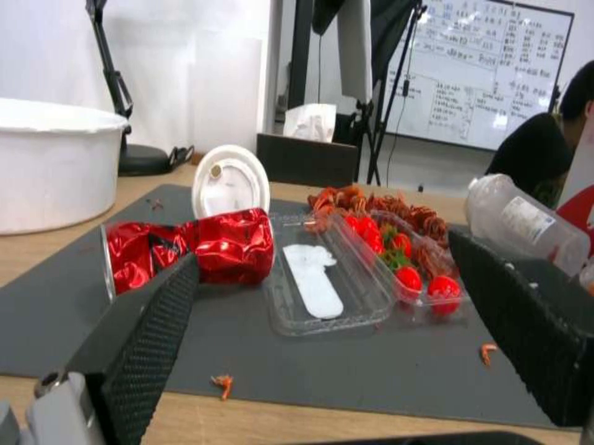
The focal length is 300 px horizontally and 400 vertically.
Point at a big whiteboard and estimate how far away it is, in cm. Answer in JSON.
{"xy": [489, 68], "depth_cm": 239.7}
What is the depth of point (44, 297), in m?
0.236
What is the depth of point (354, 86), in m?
1.353
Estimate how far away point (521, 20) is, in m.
2.327
